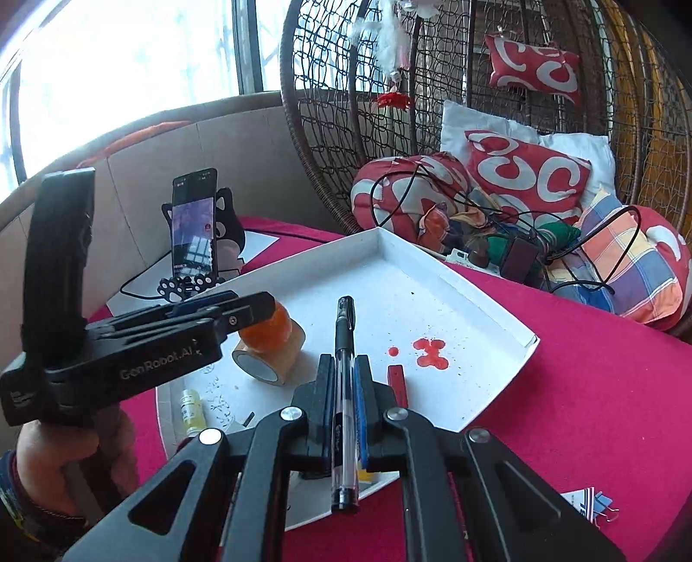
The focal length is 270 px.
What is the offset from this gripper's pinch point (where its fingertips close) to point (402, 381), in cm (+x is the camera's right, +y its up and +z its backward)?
(4.6, -3.5, -7.3)

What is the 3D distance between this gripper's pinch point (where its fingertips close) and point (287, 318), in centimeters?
10.3

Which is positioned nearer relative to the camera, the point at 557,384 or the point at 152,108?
the point at 557,384

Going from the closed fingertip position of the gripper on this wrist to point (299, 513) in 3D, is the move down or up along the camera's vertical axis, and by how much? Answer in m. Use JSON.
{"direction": "down", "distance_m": 0.119}

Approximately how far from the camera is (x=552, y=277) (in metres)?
0.349

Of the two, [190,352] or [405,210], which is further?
[405,210]

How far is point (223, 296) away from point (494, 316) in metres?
0.239

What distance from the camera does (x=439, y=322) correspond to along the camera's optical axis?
0.877 ft

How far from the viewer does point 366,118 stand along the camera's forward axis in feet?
1.817

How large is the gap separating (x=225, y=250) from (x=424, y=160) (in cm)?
44.1

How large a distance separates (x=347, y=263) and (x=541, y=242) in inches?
14.54

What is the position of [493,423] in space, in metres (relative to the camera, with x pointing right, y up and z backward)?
(0.123, -0.108, -0.174)

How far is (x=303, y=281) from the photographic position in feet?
1.088

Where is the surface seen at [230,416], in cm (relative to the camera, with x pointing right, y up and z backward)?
(-9.9, -10.9, -20.1)

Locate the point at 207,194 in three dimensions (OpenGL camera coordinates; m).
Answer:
(-0.180, 0.129, -0.304)

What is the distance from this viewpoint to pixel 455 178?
1.712 ft

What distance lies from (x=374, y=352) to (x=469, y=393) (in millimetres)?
96

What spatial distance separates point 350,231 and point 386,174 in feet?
0.377

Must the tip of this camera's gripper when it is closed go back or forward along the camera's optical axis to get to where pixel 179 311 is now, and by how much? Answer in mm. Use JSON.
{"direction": "forward", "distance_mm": 30}

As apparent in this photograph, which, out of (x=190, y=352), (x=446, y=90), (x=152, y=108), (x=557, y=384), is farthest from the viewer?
(x=446, y=90)

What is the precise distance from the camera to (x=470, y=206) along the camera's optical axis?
507 millimetres

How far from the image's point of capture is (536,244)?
28.9cm

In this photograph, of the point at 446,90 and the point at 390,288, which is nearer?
the point at 390,288

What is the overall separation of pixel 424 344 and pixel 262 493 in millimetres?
225

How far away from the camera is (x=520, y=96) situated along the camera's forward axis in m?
0.543

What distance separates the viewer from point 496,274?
33.6cm

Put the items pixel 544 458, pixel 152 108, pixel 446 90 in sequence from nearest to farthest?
pixel 544 458, pixel 152 108, pixel 446 90
